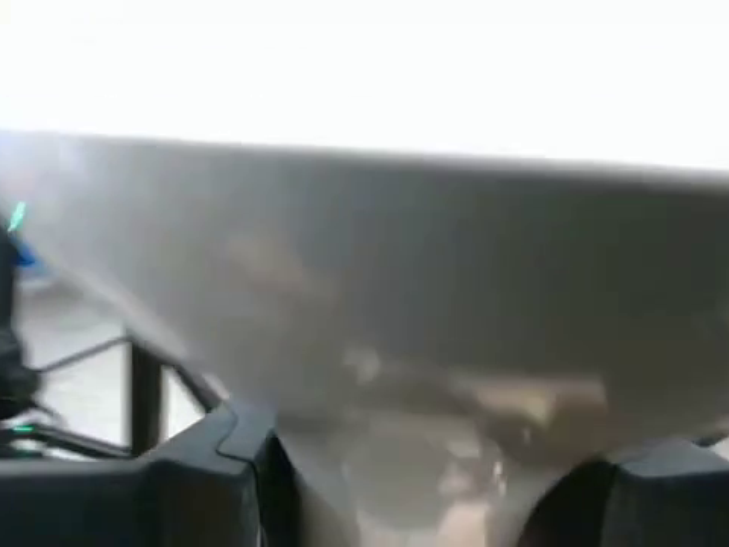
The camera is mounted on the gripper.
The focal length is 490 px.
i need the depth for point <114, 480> 3.3 centimeters.
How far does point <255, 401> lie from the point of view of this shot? 6.8 centimeters.
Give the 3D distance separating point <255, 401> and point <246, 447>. 0.8 centimeters.
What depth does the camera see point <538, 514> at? 7.2 centimeters.
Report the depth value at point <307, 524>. 7.8 centimeters.
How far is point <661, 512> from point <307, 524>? 5.0 centimeters.
